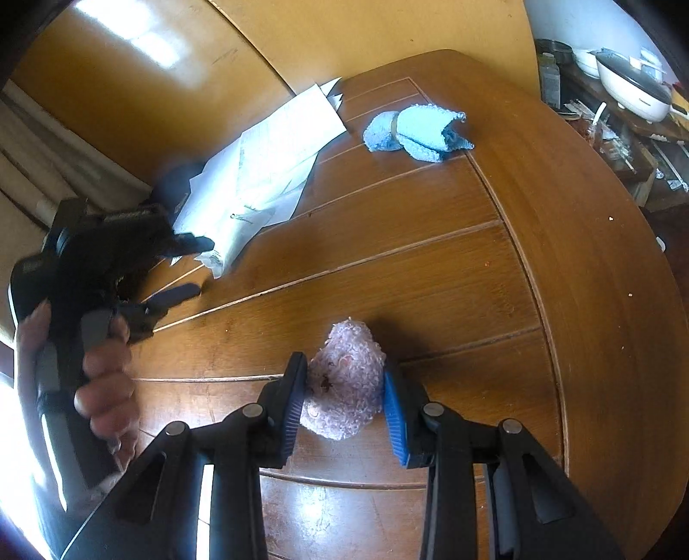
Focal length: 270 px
What depth does the camera see the wooden table at column 430, row 267 at?
(A) 13.9 centimeters (B) 6.8 centimeters (C) 28.3 centimeters
(A) 13.9 centimeters
What depth does the camera see the fuzzy pink soft toy at column 344, row 383 at?
(A) 2.4 centimeters (B) 21.3 centimeters (C) 4.9 centimeters (D) 10.3 centimeters
(D) 10.3 centimeters
What depth does the camera see the blue rolled cloth at column 417, row 129 at?
(A) 8.7 centimeters (B) 15.1 centimeters
(B) 15.1 centimeters
What depth does the camera see the papers at column 258, row 172 at?
(A) 28.5 centimeters (B) 13.4 centimeters
(A) 28.5 centimeters
What depth does the camera see the spot at column 318, row 322 at?
(A) 2.3 centimeters (B) 4.4 centimeters (C) 8.4 centimeters (D) 15.9 centimeters
(D) 15.9 centimeters
What depth does the camera see the spot at column 191, row 286 at?
(A) 23.2 centimeters (B) 154.1 centimeters (C) 81.9 centimeters (D) 43.6 centimeters
(A) 23.2 centimeters
Depth to the spot at column 241, row 154, please.
(A) 17.6 centimeters (B) 60.7 centimeters (C) 112.6 centimeters (D) 32.7 centimeters
(D) 32.7 centimeters
How much farther off is the spot at column 271, row 329 than the spot at column 538, row 335?
(A) 4.2 centimeters (B) 2.3 centimeters (C) 7.6 centimeters (D) 1.3 centimeters
(C) 7.6 centimeters
